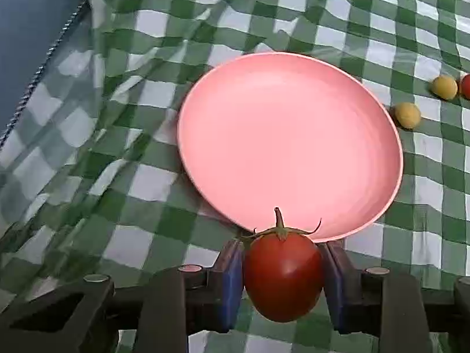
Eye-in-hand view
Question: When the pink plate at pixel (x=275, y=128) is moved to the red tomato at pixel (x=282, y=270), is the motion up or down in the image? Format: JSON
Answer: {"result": "down"}

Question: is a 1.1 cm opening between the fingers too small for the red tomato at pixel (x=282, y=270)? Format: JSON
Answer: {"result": true}

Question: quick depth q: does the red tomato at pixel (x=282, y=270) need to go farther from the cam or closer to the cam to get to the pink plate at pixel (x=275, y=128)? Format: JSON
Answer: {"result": "farther"}

